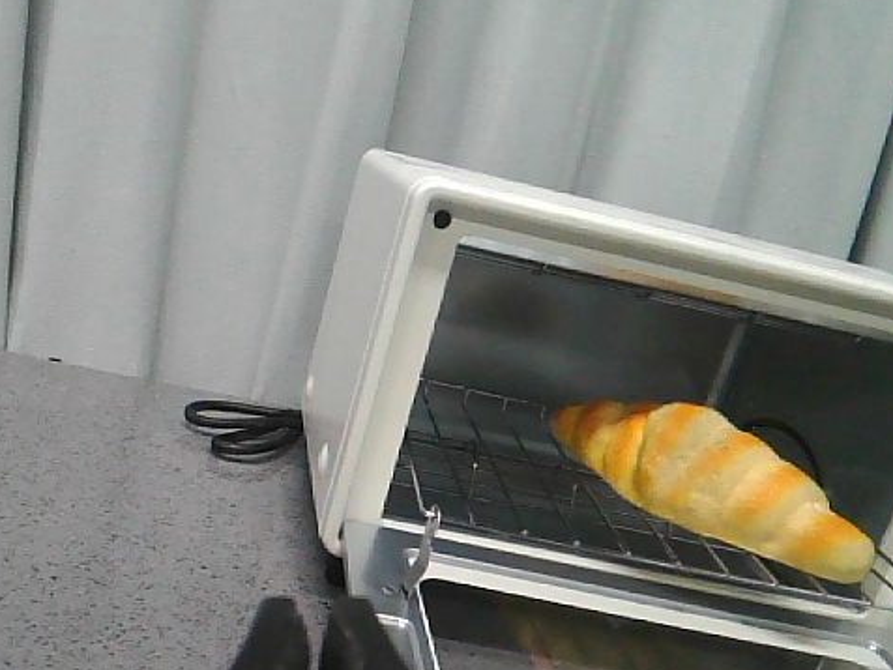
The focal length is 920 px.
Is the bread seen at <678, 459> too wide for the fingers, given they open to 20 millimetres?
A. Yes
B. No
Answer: A. Yes
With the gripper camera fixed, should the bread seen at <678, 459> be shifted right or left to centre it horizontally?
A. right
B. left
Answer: B. left
